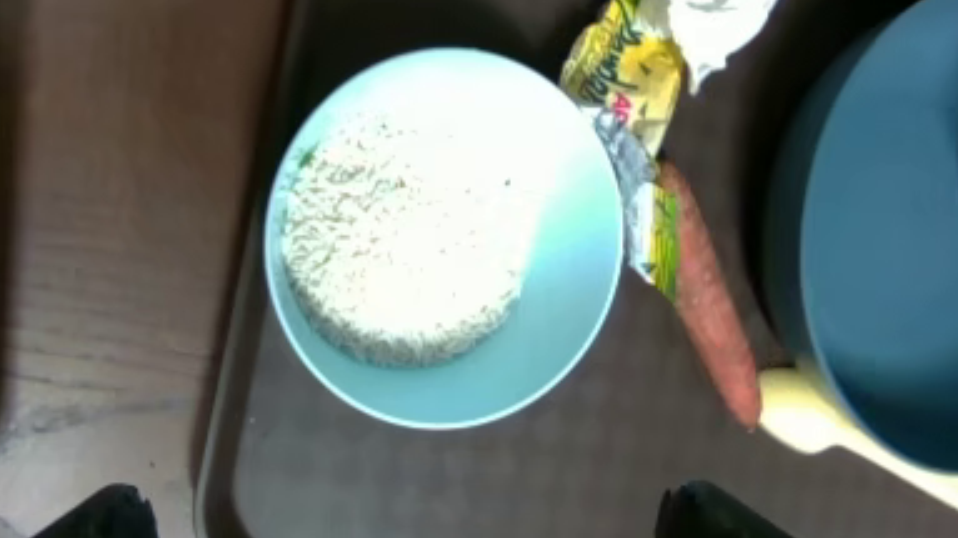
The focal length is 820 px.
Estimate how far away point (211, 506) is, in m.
0.28
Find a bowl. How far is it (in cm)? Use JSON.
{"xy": [481, 386], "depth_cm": 27.7}
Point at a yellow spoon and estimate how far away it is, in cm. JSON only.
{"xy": [804, 421], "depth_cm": 34.7}
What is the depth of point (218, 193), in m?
0.28
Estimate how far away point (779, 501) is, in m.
0.36
